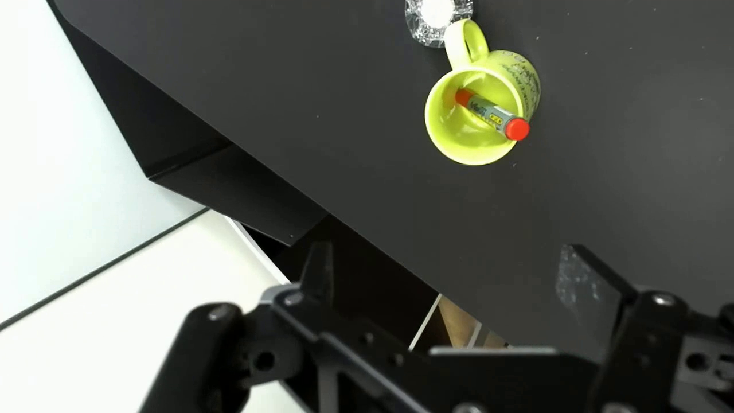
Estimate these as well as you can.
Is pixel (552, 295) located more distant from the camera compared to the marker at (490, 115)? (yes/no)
Yes.

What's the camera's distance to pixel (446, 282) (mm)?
Looks like 589 millimeters.

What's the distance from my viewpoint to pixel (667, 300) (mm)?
Maybe 115 millimeters.

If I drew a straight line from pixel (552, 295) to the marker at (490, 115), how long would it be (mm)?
Straight line: 275 millimeters.

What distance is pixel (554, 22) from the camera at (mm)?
Somewhere near 388 millimeters.

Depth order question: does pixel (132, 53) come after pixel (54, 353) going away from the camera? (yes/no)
No.

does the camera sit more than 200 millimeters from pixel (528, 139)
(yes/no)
Yes.

